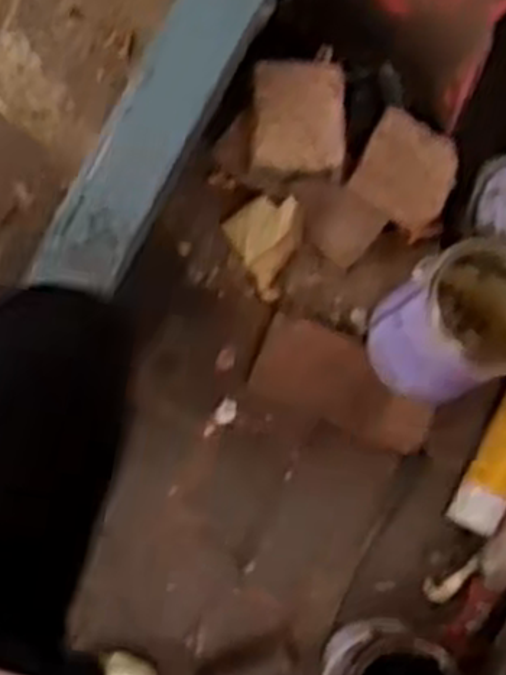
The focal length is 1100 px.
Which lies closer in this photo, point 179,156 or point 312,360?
point 179,156

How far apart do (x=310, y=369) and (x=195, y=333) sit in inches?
5.79

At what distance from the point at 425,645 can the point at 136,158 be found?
0.661 meters

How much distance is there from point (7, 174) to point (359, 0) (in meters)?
0.455

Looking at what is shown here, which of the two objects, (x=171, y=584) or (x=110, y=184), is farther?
(x=171, y=584)

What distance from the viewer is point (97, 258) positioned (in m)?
1.212

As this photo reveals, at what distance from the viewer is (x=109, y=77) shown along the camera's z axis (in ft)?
4.371

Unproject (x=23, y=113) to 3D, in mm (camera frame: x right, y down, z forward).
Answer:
(-273, -265, 1322)

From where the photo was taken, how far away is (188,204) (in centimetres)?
133.2

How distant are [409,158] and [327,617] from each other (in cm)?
57.5

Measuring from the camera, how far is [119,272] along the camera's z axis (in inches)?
48.08

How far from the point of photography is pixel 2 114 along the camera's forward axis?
1.321 meters

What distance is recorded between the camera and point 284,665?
4.468 feet

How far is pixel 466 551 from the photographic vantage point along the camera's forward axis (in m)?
1.400

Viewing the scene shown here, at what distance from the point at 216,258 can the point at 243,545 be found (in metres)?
0.372

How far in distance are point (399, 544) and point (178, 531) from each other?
10.97 inches

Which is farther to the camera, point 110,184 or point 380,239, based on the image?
point 380,239

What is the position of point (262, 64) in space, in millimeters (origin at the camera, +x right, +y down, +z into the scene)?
(9, -308, 1291)

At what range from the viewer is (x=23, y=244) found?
132.0 centimetres

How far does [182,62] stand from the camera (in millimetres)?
1186

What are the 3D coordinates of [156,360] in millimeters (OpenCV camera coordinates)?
(-119, 29, 1356)
